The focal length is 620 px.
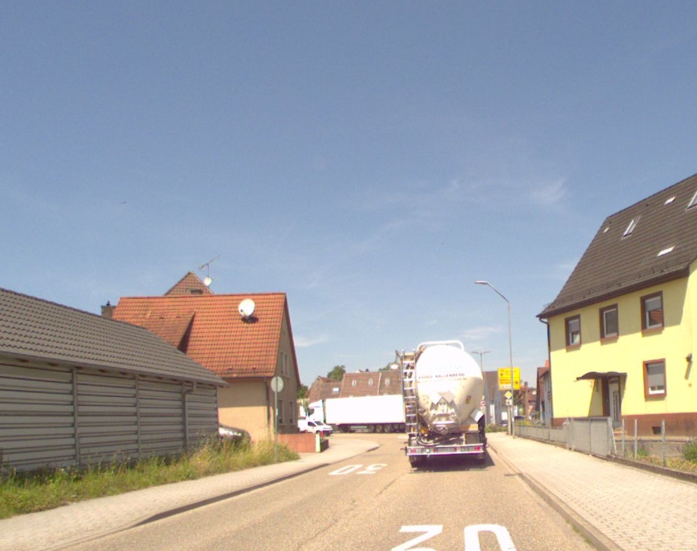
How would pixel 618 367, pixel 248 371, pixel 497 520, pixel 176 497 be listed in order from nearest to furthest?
pixel 497 520, pixel 176 497, pixel 618 367, pixel 248 371

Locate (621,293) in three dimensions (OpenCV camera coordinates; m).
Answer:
(12.33, 0.69, 27.16)

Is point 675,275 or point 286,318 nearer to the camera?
point 675,275

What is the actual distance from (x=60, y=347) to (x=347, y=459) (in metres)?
14.1

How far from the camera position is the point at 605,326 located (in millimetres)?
28843

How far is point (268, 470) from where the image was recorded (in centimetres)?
1979

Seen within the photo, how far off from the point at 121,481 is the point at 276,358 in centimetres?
1954

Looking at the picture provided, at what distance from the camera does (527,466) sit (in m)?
17.1

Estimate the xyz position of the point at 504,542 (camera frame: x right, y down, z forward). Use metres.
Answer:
(1.87, 3.12, 6.86)

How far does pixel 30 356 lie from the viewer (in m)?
13.5

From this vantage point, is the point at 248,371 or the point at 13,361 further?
the point at 248,371

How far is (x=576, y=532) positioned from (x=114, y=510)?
8.01 metres

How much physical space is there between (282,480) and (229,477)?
57.7 inches

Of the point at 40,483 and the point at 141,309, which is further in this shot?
the point at 141,309

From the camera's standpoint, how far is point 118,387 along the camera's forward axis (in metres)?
17.3

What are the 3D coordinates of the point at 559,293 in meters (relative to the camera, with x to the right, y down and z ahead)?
(11.86, 0.88, 34.12)

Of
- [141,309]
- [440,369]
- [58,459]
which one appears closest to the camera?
[58,459]

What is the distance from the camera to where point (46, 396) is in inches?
572

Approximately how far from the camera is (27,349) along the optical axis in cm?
1401

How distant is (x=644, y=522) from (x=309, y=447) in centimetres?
2634

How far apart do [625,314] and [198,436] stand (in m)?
19.0

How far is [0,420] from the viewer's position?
43.1 feet

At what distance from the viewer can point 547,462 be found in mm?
17854
